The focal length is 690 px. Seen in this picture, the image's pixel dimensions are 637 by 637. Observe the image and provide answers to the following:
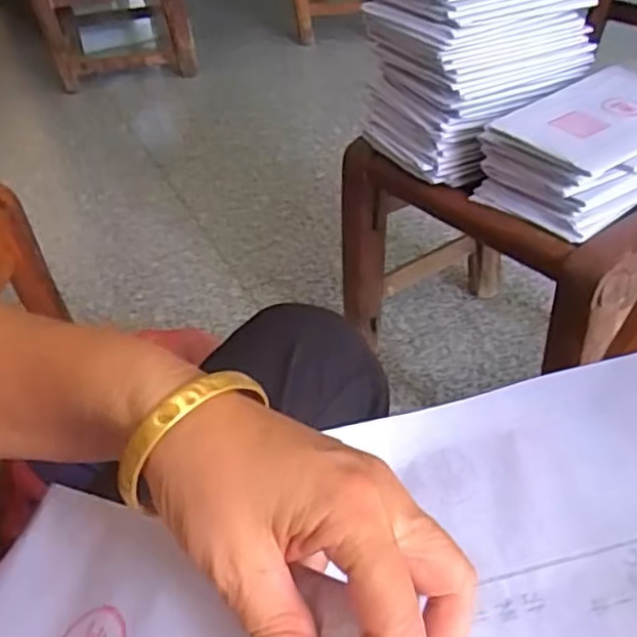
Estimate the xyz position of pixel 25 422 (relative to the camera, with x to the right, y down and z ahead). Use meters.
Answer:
(-0.112, 0.040, 0.271)

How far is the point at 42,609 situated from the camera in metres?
0.281

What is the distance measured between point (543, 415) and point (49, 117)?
67.23 inches

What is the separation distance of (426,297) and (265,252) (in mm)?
339

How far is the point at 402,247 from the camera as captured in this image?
121.4 cm

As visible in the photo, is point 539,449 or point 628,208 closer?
point 539,449

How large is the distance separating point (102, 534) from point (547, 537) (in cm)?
25.4

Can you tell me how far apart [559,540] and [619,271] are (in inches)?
10.88

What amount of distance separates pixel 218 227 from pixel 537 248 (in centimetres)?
83.2

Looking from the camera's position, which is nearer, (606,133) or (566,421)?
(566,421)

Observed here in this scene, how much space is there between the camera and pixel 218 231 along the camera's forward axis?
135.3cm

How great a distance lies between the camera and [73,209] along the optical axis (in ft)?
5.009

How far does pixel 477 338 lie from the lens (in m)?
0.990

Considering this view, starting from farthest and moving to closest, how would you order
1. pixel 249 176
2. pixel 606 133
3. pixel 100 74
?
pixel 100 74, pixel 249 176, pixel 606 133

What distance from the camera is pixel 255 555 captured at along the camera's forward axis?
21.3 centimetres

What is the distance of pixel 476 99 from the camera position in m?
0.673

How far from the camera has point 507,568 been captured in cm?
39.2

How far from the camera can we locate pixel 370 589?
200mm

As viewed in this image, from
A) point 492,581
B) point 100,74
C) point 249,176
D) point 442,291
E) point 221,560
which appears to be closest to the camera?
point 221,560

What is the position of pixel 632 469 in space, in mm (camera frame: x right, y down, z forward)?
(196, 94, 418)

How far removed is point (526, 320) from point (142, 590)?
84.5cm

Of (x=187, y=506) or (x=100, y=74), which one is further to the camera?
(x=100, y=74)

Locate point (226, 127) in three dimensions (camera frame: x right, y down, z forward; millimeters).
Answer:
(-217, -458, 1652)
